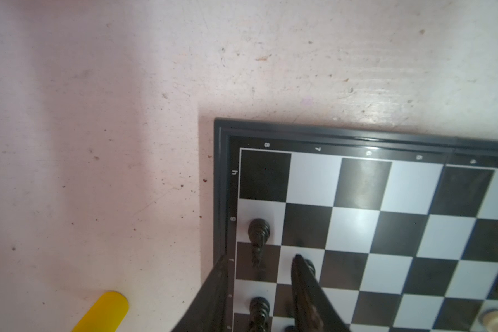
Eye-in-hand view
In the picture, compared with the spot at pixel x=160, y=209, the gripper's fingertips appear lower.
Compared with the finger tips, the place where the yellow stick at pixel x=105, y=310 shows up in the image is lower.
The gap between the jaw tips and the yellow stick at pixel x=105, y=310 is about 13.7 cm.
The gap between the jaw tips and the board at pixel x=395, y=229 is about 8.5 cm.
